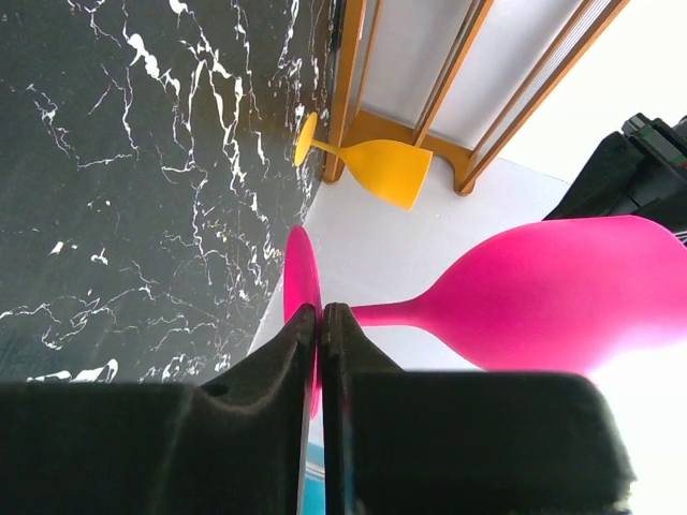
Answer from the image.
In camera coordinates, the spot at (278,384) has a depth of 3 in.
The spot at (61,210) and the spot at (397,263) differ in depth, and the closer of them is the spot at (61,210).
The camera sees the spot at (477,334) at a depth of 7 in.
